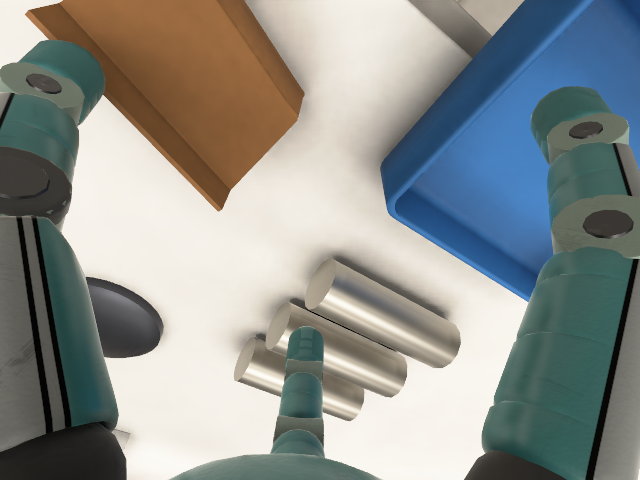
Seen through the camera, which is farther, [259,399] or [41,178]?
[259,399]

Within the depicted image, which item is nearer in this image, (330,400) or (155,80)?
(155,80)

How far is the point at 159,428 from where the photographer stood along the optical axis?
47.4cm

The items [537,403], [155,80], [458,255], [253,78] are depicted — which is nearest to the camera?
[537,403]

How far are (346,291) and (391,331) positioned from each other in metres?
0.048

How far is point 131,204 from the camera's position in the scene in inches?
9.64

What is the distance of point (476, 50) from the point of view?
0.221 metres

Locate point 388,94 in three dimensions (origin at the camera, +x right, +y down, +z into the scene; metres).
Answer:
(0.036, -0.077, 0.192)

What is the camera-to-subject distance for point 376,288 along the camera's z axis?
25.7cm

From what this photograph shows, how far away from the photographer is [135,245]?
0.269 metres

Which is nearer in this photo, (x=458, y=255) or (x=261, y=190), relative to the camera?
(x=458, y=255)

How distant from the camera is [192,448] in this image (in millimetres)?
512

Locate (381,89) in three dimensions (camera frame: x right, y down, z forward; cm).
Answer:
(3.2, -7.9, 19.0)

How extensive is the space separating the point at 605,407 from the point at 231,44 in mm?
156

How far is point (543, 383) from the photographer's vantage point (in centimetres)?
5.2

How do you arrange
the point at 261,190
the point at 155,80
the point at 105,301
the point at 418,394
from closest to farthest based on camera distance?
the point at 155,80
the point at 261,190
the point at 105,301
the point at 418,394

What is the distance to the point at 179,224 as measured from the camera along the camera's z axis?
25.4 cm

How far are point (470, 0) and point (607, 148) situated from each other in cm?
91.2

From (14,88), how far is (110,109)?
141mm

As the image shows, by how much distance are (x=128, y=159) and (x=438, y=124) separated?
18.2 cm

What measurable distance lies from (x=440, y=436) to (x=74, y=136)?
501mm

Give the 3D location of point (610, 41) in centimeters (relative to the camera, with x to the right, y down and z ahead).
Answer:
(13.5, -9.2, 16.8)

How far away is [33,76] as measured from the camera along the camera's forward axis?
0.273 feet
